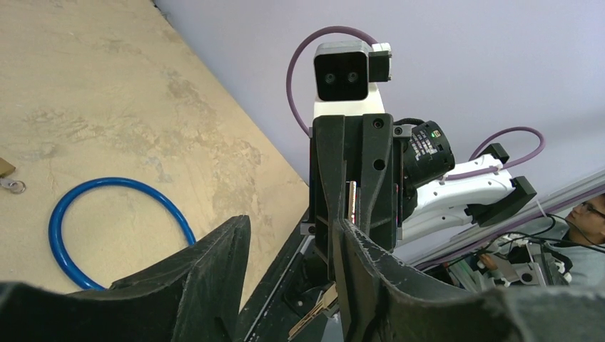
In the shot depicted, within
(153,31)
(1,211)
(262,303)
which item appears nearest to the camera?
(1,211)

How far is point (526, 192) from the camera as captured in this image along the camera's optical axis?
413mm

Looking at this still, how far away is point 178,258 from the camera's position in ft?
0.297

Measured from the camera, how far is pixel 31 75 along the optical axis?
17.79 inches

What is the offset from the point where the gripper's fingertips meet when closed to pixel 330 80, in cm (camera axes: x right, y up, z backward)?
(2.7, 9.9, -9.6)

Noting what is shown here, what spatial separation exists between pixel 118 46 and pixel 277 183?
440 millimetres

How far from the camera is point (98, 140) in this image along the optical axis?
18.60 inches

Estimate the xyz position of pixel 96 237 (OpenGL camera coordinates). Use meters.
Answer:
(-0.275, -0.084, -0.396)

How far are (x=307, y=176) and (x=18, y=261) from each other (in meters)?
0.640

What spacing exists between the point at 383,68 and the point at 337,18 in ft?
1.765

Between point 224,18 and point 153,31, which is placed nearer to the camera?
point 153,31

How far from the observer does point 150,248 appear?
1.444 ft

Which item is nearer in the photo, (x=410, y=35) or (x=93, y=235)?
(x=93, y=235)

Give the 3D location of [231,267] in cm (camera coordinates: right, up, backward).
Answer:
(-2.7, -3.3, -10.9)

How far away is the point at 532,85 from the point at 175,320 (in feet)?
2.559

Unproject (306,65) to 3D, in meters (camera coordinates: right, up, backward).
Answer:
(-0.002, 0.272, -0.772)

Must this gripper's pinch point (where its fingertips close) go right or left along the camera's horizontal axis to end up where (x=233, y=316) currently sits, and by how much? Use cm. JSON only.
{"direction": "left", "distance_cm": 2.0}

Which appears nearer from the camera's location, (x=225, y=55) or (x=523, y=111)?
(x=523, y=111)

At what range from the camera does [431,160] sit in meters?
0.292

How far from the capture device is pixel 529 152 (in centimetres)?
68.0

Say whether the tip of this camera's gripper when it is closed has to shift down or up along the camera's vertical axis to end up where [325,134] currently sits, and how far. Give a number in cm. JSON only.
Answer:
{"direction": "up", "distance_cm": 5.3}

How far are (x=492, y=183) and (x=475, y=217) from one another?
0.086m

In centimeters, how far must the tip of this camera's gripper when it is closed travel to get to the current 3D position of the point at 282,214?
56.1

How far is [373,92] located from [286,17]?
592mm

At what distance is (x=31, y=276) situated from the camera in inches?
12.98

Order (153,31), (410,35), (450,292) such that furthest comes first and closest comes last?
(153,31), (410,35), (450,292)

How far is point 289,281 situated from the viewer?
0.593 m
